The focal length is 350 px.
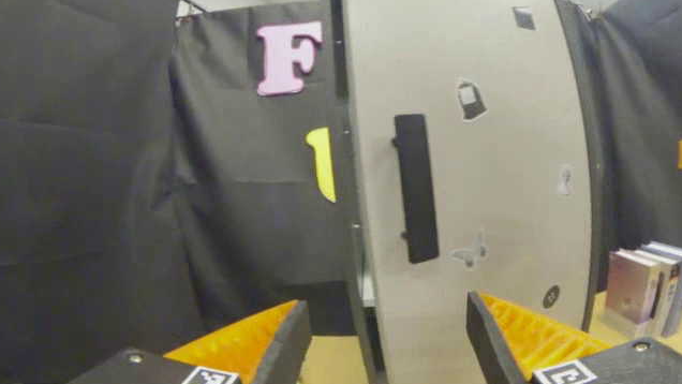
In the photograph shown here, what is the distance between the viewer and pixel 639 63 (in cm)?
97.2

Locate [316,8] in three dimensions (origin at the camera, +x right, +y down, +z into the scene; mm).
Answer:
(-121, -866, 1246)

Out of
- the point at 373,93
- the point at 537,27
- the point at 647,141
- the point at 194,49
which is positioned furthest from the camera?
the point at 194,49

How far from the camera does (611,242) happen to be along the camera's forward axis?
1083mm

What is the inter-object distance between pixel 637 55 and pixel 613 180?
2.202 feet

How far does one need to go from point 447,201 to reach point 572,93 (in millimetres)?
291

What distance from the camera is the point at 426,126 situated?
30.9 centimetres

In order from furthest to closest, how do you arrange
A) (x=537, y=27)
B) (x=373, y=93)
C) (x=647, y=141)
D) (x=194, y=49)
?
1. (x=194, y=49)
2. (x=647, y=141)
3. (x=537, y=27)
4. (x=373, y=93)

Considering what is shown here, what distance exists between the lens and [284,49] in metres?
1.235

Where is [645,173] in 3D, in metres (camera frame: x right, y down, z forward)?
(1.139, -0.001, 0.928)

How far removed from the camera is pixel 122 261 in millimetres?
905

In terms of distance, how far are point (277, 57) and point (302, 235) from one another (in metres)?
0.774

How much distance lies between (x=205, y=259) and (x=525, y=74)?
3.822 feet

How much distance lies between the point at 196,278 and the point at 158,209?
0.310 meters

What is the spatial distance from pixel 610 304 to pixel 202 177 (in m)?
1.320

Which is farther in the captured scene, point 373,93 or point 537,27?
point 537,27

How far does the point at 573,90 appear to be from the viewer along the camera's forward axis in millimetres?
398

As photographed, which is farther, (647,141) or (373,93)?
(647,141)

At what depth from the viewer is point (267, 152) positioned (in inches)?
47.02

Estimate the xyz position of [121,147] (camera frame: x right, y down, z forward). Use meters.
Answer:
(-0.727, -0.121, 0.961)

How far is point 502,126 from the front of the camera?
1.135 ft

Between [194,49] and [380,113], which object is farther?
[194,49]

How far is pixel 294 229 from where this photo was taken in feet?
3.819
